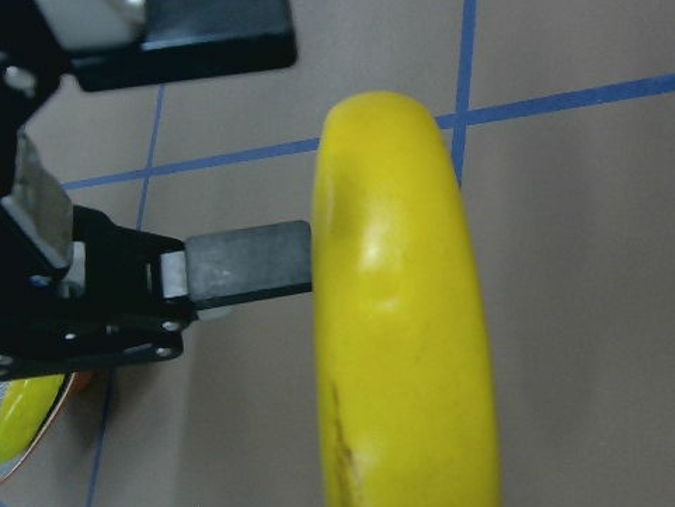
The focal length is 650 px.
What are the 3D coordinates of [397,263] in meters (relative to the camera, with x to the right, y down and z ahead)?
(0.013, 0.002, 0.143)

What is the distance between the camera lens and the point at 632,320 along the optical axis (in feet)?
1.052

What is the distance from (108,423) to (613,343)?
0.515 meters

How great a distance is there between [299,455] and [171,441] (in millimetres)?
165

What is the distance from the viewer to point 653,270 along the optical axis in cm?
31.8

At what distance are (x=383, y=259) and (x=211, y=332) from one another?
0.448 metres

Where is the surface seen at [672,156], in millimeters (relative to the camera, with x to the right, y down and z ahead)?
(170, -49, 321)

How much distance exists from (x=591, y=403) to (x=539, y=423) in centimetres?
3.1

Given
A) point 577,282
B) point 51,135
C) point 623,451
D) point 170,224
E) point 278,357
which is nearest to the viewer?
point 623,451

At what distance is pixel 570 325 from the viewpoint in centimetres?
34.3

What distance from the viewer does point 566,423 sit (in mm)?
335

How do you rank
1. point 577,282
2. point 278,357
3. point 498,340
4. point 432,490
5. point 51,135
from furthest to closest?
point 51,135
point 278,357
point 498,340
point 577,282
point 432,490

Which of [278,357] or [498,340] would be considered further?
[278,357]

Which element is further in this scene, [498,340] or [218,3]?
[498,340]

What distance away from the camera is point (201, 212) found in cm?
61.5

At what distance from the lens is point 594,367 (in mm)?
330

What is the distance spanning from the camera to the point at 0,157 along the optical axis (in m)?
0.167

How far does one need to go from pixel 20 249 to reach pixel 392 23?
1.175 feet

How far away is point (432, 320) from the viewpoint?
14.0 centimetres

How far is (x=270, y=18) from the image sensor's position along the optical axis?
141mm

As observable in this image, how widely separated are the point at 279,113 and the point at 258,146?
3.6 cm

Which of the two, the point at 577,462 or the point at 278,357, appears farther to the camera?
the point at 278,357

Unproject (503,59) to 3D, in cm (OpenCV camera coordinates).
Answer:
(10.4, -12.2, 40.3)
